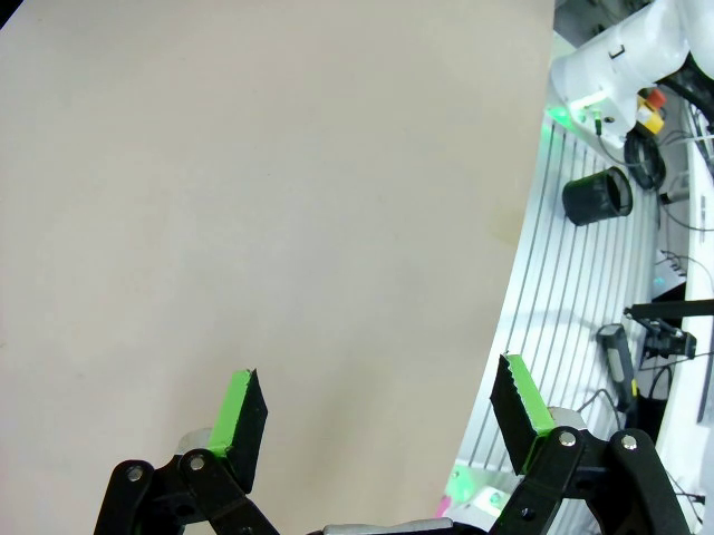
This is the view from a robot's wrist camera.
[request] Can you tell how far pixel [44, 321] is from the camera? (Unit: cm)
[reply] 25.6 cm.
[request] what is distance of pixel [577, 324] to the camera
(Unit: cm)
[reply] 60.9 cm.
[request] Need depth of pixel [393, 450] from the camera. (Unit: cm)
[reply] 33.8 cm.
